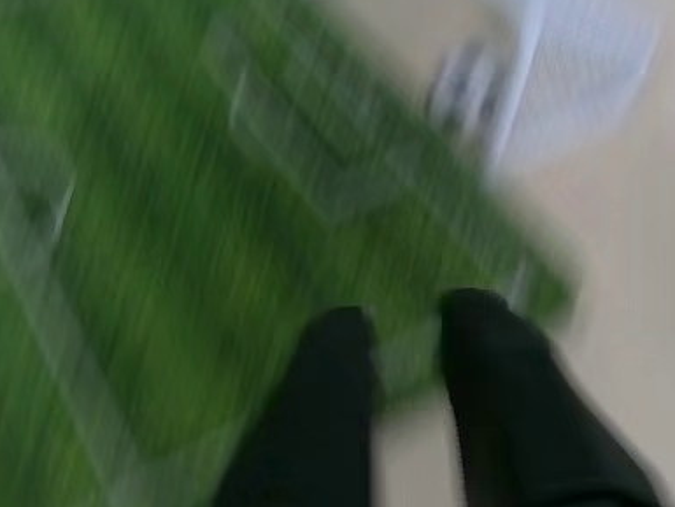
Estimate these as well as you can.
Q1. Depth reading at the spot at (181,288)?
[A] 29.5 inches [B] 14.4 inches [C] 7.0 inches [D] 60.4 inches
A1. C

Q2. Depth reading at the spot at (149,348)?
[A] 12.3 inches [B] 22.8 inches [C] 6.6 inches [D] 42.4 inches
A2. C

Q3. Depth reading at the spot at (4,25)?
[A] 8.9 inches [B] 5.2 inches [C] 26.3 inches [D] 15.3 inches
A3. A

